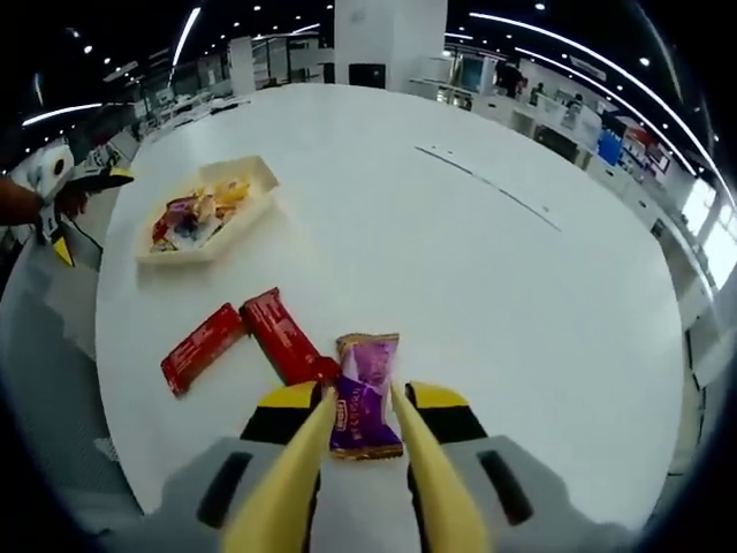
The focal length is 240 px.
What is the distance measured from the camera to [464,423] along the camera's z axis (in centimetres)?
6.8

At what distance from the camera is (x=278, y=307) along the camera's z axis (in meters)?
0.168

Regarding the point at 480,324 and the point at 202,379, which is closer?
the point at 202,379

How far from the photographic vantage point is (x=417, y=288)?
0.200m

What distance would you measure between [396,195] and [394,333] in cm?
18.5

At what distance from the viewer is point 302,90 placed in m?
0.987

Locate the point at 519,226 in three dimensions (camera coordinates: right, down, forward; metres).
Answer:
(0.204, -0.068, 0.267)

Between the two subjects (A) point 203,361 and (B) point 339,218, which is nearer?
(A) point 203,361

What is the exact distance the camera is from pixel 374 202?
0.277 meters

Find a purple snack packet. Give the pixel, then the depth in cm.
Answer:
(364, 394), 13.2 cm

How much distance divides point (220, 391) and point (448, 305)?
0.189 meters

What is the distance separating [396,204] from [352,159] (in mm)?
140

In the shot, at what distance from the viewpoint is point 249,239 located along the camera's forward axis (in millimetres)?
232

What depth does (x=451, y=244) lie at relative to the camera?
236 millimetres

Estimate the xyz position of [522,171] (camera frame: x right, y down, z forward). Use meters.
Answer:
(0.330, -0.225, 0.394)

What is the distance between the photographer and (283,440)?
6.1 centimetres

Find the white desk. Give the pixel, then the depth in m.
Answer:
(554,311), 0.186 m

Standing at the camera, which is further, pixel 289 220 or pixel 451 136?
pixel 451 136

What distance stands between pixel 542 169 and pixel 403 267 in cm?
51.6
